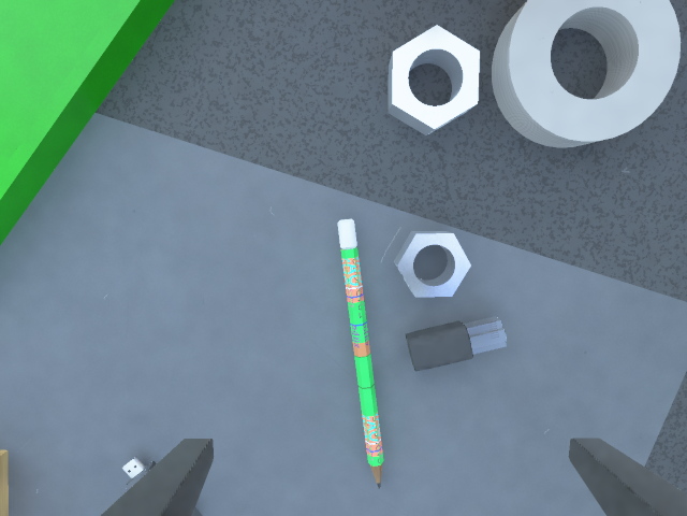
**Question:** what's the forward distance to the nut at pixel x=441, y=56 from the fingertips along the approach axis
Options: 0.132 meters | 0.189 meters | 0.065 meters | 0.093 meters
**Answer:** 0.093 meters

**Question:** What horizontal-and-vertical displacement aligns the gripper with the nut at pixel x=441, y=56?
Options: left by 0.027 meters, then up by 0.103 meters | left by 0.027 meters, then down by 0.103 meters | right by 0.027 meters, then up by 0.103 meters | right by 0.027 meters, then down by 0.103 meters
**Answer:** right by 0.027 meters, then up by 0.103 meters

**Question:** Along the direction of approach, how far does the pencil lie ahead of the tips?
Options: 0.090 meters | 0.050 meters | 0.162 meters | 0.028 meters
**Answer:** 0.090 meters

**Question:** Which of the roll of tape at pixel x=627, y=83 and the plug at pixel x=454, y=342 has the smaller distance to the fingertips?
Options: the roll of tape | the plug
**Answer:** the plug

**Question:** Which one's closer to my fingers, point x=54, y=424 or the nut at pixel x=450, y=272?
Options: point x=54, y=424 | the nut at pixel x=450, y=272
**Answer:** the nut at pixel x=450, y=272

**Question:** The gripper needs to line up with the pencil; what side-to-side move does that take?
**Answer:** left by 0.003 meters

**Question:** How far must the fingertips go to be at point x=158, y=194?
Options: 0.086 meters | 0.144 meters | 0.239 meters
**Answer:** 0.144 meters

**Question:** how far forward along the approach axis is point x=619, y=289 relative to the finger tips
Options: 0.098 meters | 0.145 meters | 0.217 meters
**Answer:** 0.098 meters

